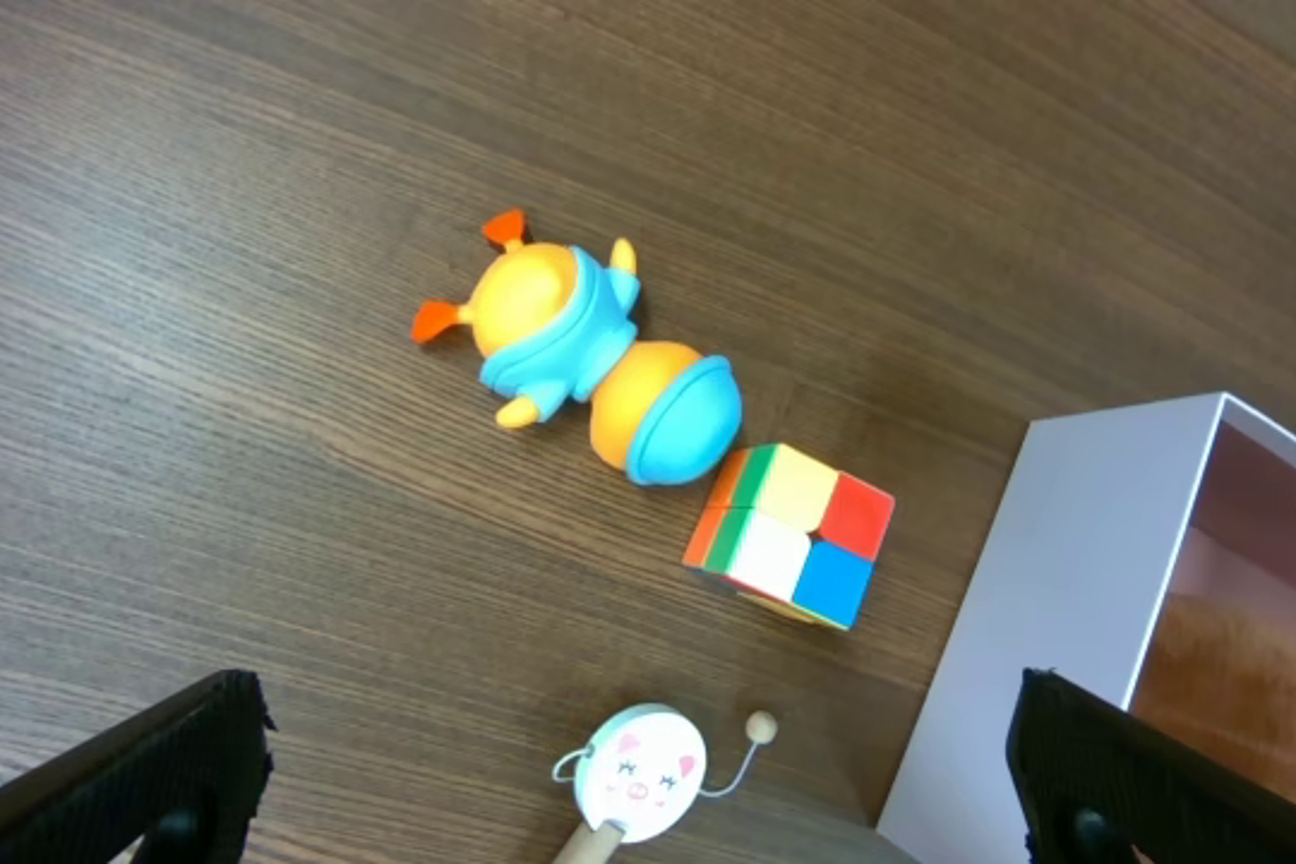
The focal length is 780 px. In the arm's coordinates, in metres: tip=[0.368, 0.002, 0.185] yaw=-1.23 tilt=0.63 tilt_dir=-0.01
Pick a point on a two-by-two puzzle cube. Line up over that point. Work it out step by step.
Two-by-two puzzle cube: at (793, 524)
Going straight down, the gripper lands at: (504, 591)
Gap right in the picture ≈ 0.092 m
Gap up in the picture ≈ 0.025 m
Picture right, in the arm's axes = (cos(yaw), sin(yaw)) = (cos(-1.23), sin(-1.23)) = (0.334, -0.942)
Picture up, in the arm's axes = (-sin(yaw), cos(yaw)) = (0.942, 0.334)
Move = gap right · picture right + gap up · picture up = 0.092 · (0.334, -0.942) + 0.025 · (0.942, 0.334) = (0.054, -0.078) m
Goal = tip + move = (0.368, 0.002) + (0.054, -0.078) = (0.422, -0.076) m
Length of the move = √(0.054² + (-0.078)²) = 0.095 m
Lined up before moving (within 0.02 m)? 0.095 ≥ 0.02, so no
